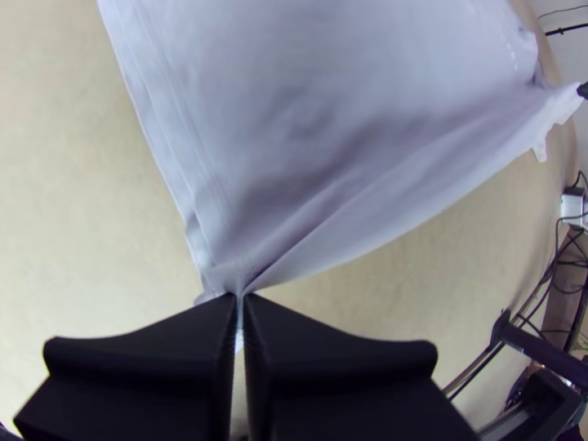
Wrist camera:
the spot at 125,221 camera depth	14.5 centimetres
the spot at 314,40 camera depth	17.1 centimetres
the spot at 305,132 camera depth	17.6 centimetres
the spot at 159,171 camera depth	14.9 centimetres
